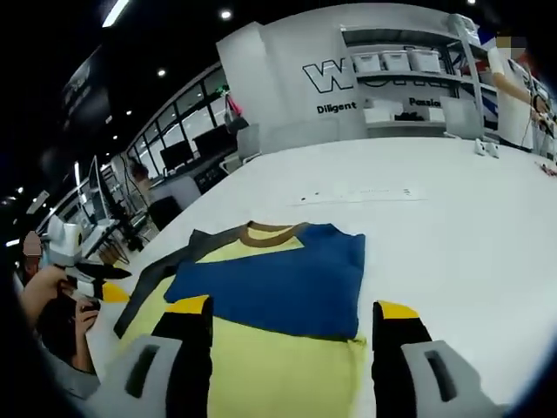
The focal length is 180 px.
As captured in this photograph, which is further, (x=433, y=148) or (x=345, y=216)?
(x=433, y=148)

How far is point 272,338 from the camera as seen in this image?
0.537 ft

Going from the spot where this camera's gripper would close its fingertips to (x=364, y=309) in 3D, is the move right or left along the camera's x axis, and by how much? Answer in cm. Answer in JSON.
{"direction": "right", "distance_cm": 6.7}

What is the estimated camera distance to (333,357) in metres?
0.131

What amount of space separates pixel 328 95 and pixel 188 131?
3.131m

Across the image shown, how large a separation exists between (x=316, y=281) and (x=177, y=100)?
15.400 feet

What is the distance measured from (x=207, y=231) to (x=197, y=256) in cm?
10.3

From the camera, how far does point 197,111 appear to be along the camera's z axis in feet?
10.081

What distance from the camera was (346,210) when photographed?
0.331m

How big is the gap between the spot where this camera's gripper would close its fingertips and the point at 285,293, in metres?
0.089

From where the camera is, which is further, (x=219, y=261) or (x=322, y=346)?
(x=219, y=261)

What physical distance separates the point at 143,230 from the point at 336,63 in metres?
4.292

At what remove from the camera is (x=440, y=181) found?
1.036 ft

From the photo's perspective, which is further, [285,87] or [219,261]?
[285,87]

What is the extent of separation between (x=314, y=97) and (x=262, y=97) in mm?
704

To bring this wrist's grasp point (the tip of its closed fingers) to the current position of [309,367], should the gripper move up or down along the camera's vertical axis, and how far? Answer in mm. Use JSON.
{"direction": "down", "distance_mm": 83}

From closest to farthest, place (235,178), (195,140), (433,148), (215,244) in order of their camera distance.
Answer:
(215,244)
(433,148)
(235,178)
(195,140)

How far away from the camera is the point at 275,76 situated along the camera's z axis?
1.913 meters

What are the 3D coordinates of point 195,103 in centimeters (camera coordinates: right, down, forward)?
(-200.8, -244.1, 296.1)

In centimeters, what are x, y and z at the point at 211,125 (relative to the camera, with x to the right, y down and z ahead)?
(-161.9, -189.4, 318.4)

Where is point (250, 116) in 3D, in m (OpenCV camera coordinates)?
(-0.550, -1.415, 2.233)

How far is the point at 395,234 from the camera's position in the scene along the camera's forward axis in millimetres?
240

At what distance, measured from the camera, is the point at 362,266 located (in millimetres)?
208

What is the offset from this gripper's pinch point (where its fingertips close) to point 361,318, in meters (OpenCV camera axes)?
(0.062, 0.048, 0.030)

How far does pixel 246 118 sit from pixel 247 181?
2.078 metres

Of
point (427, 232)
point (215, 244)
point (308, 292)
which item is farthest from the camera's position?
point (215, 244)

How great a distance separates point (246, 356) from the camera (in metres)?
0.149
